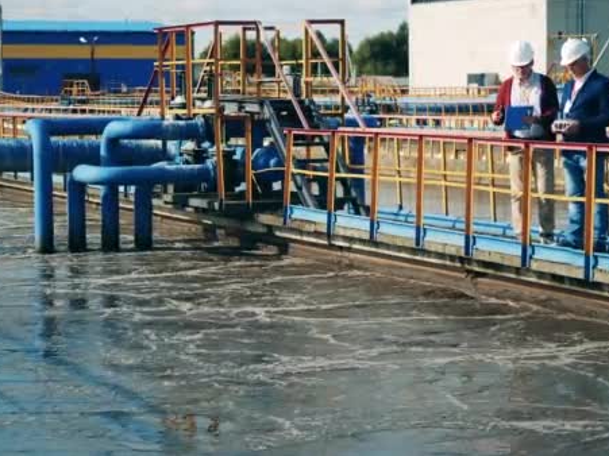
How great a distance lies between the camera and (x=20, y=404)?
360 inches

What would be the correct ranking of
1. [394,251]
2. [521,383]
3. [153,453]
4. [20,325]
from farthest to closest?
[394,251], [20,325], [521,383], [153,453]

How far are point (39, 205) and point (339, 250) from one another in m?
3.34

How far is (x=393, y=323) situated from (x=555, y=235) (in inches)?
63.5

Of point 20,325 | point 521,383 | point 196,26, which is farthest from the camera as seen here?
point 196,26

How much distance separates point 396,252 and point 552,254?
260 cm

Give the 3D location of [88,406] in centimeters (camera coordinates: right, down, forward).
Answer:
(-132, 109, 907)

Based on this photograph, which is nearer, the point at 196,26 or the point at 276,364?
the point at 276,364

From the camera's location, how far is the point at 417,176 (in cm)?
1370

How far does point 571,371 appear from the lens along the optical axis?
10.0m

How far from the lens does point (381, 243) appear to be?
47.6ft

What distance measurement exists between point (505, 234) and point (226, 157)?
389 cm

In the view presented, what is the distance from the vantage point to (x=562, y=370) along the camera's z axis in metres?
10.1

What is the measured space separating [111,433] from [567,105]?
519 cm

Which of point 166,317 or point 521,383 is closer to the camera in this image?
point 521,383

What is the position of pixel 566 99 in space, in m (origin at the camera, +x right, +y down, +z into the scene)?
(2.11, -1.04, 11.95)

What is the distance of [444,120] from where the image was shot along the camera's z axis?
34.2 meters

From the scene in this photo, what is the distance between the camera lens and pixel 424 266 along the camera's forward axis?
14234 millimetres

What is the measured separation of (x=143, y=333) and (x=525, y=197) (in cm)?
331

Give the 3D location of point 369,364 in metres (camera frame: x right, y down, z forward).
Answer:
(0.45, 0.95, 10.33)

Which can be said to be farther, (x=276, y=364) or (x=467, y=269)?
(x=467, y=269)

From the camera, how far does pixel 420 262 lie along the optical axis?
14.2 metres

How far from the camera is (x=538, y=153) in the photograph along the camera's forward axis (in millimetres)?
12280
